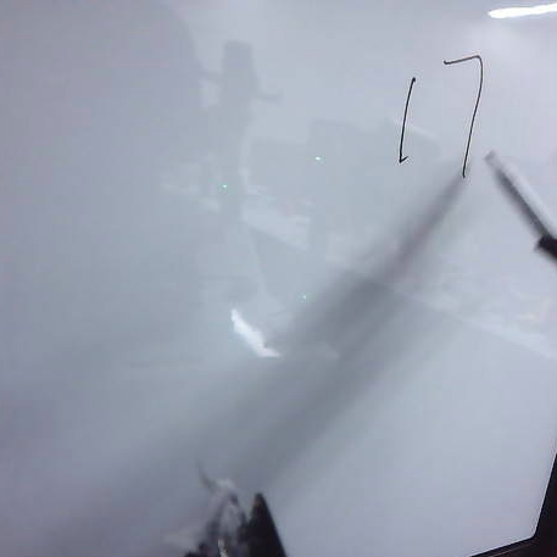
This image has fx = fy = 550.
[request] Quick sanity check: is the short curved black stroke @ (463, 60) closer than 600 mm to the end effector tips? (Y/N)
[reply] Y
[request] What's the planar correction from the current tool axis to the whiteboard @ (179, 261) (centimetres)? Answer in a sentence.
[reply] The in-plane displacement from the gripper axis to the whiteboard @ (179, 261) amounts to 7.8 cm to the left and 9.2 cm down.
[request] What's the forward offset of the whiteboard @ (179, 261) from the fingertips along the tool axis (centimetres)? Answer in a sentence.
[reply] Along where the gripper points, the separation between its tips and the whiteboard @ (179, 261) is 29.3 cm.
